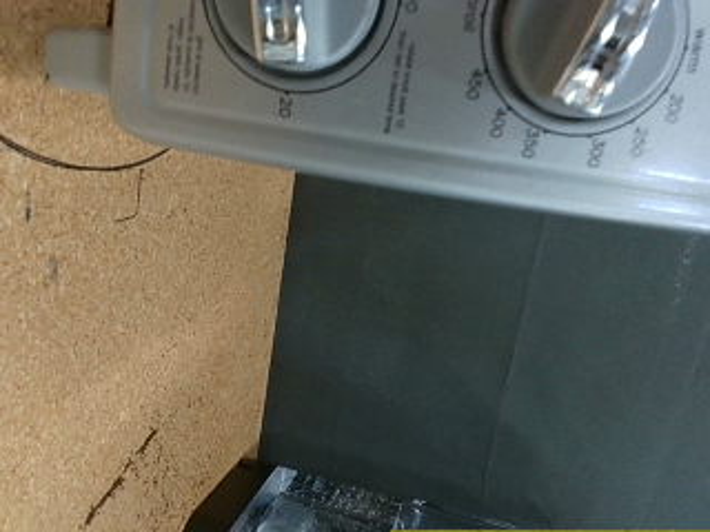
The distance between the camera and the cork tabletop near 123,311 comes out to 32.7 centimeters.
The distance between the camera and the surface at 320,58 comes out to 14.3 centimeters.
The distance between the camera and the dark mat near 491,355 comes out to 52.2 centimeters.
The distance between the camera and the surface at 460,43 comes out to 14.5 centimeters.
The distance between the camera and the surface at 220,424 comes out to 49.1 centimeters.
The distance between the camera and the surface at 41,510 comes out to 29.6 centimeters.
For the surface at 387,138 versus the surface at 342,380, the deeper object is the surface at 342,380.
